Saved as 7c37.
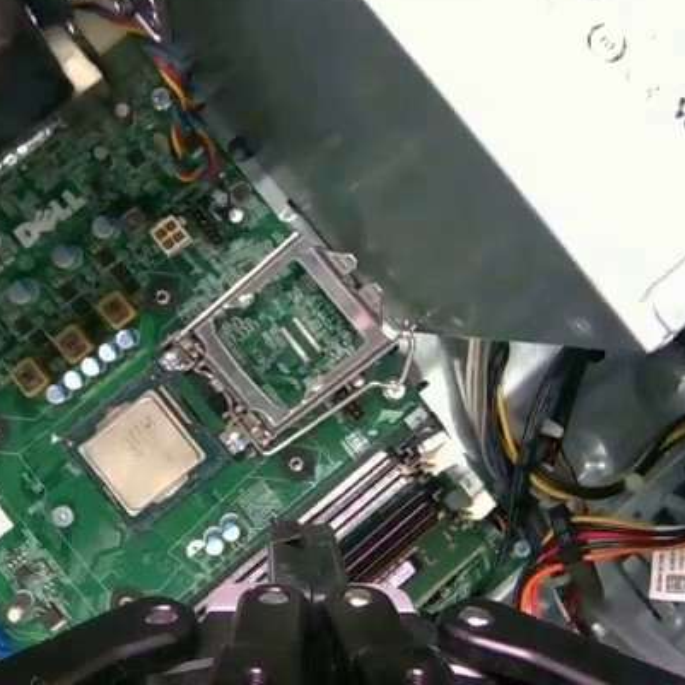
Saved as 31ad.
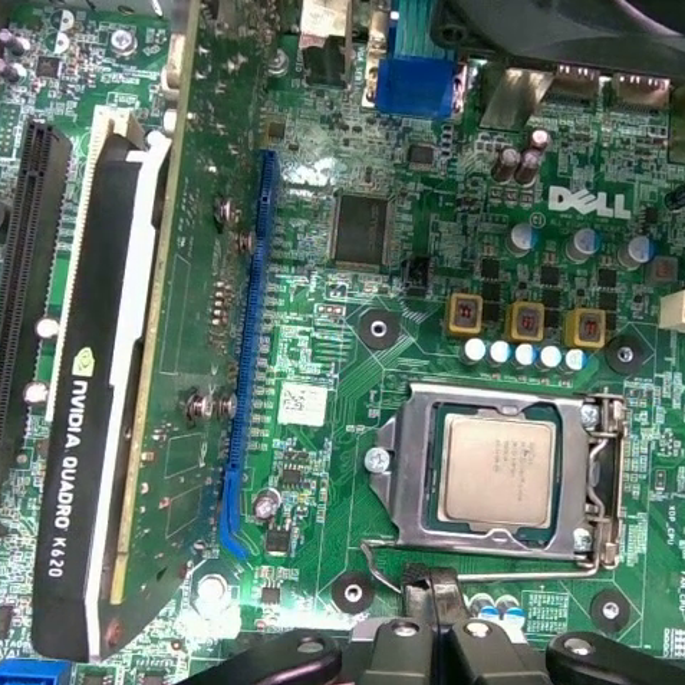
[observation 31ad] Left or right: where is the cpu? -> right
